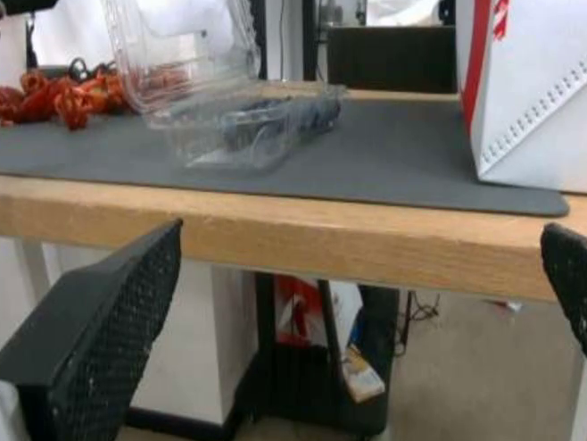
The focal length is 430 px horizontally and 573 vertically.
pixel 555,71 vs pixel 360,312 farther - Pixel 360,312
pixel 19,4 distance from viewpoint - 26.0 cm
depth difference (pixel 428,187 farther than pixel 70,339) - 18.1 cm
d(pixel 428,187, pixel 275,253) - 10.0 cm
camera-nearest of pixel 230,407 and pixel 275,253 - Pixel 275,253
